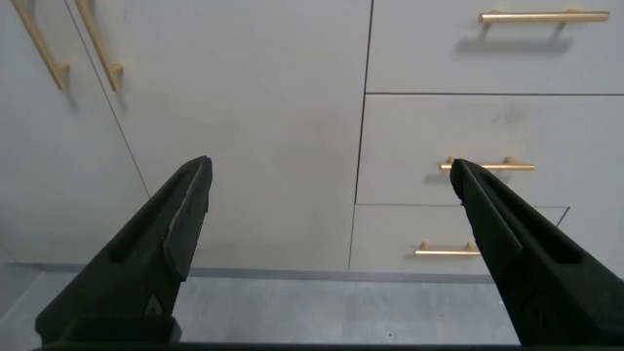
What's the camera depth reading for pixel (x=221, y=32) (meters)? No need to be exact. 0.41 meters
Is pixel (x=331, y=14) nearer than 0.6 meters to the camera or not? yes
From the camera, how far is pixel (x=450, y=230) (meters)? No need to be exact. 0.62 meters
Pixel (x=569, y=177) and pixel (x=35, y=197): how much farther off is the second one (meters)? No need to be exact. 0.11 meters
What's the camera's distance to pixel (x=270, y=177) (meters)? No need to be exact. 0.56 meters
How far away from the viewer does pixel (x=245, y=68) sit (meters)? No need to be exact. 0.44 meters
